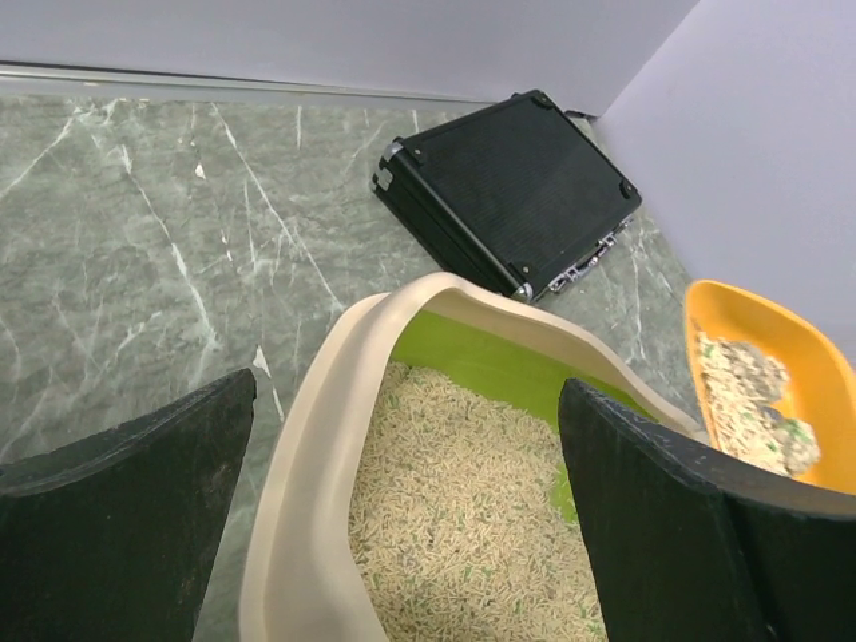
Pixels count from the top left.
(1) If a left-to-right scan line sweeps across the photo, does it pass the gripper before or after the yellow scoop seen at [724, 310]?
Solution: Before
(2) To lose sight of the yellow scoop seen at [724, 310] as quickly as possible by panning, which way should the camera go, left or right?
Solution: Left
